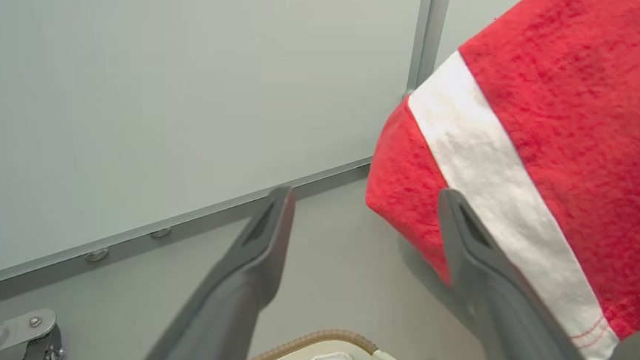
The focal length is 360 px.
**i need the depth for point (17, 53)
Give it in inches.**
About 17.2 in.

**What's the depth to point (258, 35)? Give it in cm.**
About 56.8 cm.

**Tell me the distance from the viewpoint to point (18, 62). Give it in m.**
About 0.444 m.

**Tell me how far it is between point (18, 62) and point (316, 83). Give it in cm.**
About 42.1 cm.

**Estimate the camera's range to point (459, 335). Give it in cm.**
About 57.1 cm.

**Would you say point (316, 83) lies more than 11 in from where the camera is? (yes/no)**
Yes.

